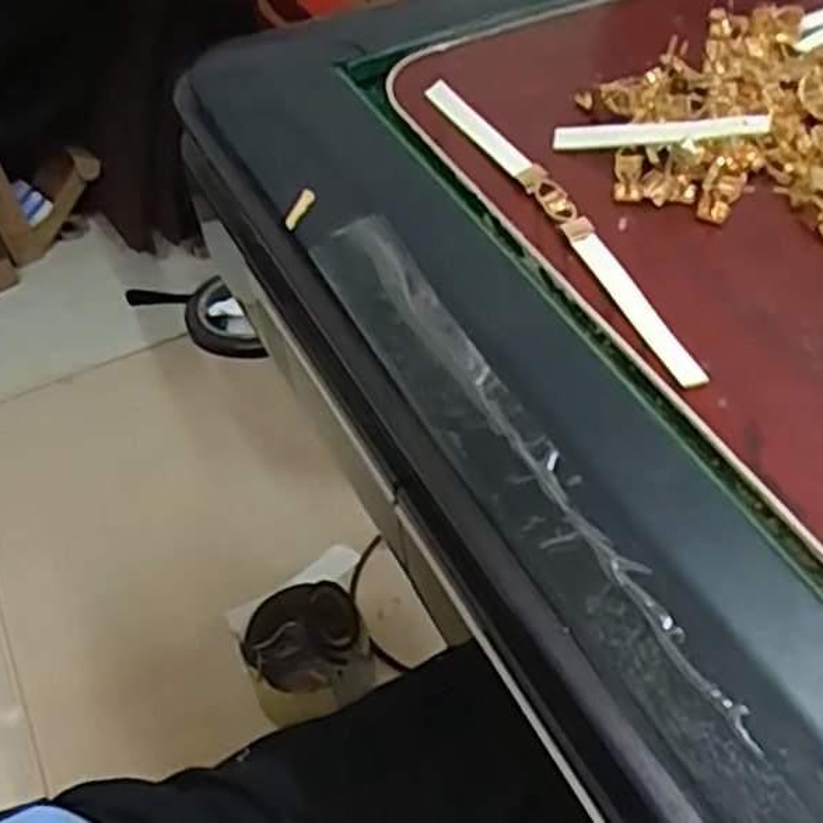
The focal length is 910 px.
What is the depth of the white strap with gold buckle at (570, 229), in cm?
38.3
